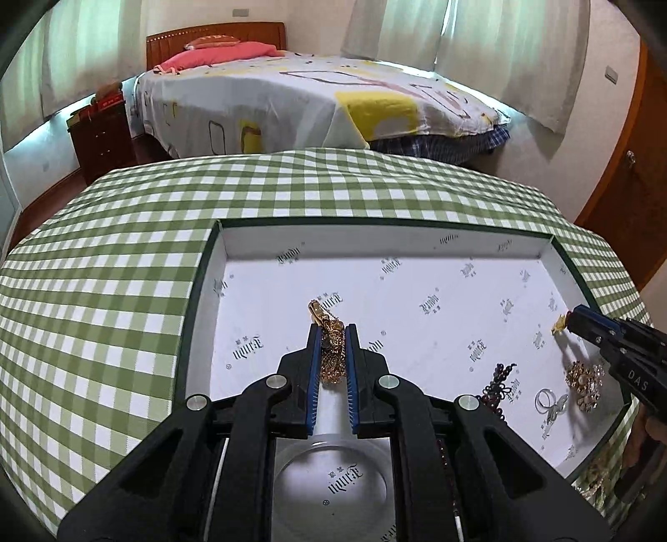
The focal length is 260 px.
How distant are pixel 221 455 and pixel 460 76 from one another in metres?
1.796

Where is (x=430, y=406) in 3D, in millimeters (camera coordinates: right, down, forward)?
(28, 40, 64)

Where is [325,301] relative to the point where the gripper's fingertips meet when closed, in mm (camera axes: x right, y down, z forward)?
(-5, -14, 36)

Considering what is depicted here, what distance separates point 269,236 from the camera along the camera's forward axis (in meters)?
0.172

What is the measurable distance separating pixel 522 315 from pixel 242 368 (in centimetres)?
21.8

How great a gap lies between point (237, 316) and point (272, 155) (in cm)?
23.3

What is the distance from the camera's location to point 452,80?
114.9cm

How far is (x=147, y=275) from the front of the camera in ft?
0.532

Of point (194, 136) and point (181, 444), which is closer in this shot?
point (181, 444)

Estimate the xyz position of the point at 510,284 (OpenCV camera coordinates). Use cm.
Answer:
(16.3, 1.4, 19.7)

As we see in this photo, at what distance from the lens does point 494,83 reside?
954 millimetres

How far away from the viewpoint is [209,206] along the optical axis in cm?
22.2

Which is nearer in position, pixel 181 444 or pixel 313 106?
pixel 181 444

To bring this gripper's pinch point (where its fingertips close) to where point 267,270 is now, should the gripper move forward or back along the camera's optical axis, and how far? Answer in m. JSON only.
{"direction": "forward", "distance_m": 0.046}

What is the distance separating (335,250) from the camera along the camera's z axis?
19.0cm

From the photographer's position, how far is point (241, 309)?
154mm

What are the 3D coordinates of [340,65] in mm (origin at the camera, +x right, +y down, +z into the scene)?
(28, -851, 826)

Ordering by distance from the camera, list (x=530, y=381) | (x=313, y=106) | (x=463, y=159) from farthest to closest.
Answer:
(x=463, y=159) → (x=313, y=106) → (x=530, y=381)

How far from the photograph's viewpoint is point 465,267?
20.2 centimetres

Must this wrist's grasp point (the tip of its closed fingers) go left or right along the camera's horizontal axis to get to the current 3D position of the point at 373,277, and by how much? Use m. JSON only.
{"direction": "right", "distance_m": 0.029}

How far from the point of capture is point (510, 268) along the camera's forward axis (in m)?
0.211

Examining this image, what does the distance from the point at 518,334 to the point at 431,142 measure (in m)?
0.553

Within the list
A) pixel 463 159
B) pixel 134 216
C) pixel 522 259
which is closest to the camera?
pixel 134 216

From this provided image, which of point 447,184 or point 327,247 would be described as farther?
point 447,184

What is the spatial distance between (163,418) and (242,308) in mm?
88

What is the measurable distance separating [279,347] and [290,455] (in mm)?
63

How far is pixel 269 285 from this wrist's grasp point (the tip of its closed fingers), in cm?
6.3
